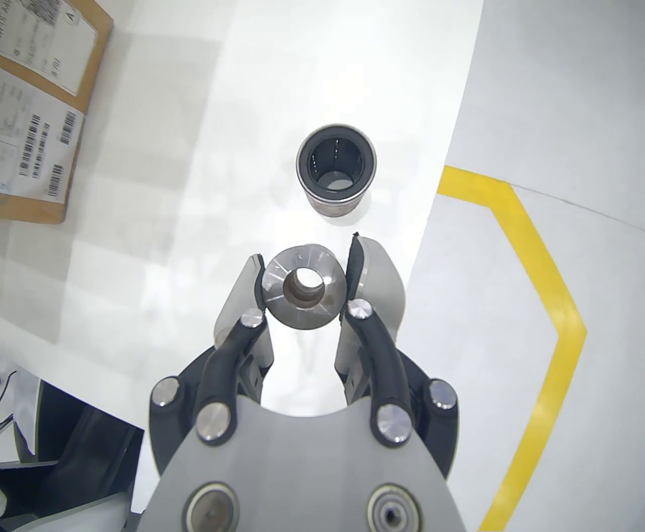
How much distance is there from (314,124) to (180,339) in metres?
0.250

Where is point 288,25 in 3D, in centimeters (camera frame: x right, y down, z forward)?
(-2.3, -22.3, 22.3)

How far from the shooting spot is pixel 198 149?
23.5 cm

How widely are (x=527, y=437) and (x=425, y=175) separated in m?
1.141

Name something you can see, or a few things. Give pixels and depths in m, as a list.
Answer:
- steel bushing [304,314]: 0.105 m
- linear bearing [336,176]: 0.221 m
- counter [242,166]: 0.231 m

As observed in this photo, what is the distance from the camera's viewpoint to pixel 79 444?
1.817 feet

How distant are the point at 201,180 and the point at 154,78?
0.121 m

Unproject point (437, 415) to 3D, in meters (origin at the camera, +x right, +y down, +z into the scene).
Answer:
(0.035, 0.045, 0.064)

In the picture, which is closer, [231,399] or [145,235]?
[231,399]

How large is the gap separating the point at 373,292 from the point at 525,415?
3.751 feet

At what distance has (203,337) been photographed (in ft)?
0.789

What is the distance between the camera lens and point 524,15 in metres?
0.763

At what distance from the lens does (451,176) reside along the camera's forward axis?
0.800 m

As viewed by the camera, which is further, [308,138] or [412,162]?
[412,162]

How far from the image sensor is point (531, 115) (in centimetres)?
76.8

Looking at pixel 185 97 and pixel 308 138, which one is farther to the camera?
pixel 185 97

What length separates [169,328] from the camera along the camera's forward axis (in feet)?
0.800

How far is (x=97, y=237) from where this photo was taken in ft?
0.815
